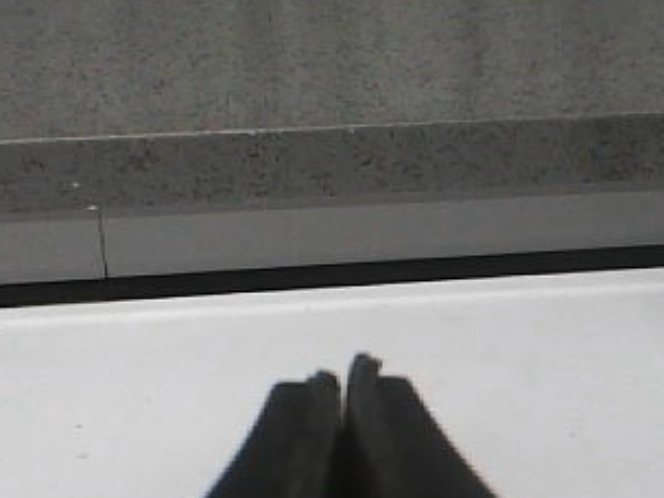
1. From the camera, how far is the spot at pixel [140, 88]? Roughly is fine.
22 in
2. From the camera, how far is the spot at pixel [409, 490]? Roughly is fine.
4 in
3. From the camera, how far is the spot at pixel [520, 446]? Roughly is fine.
18 in
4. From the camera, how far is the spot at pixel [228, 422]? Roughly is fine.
19 in
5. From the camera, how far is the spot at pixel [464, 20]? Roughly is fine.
25 in
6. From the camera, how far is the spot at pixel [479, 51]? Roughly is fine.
24 in
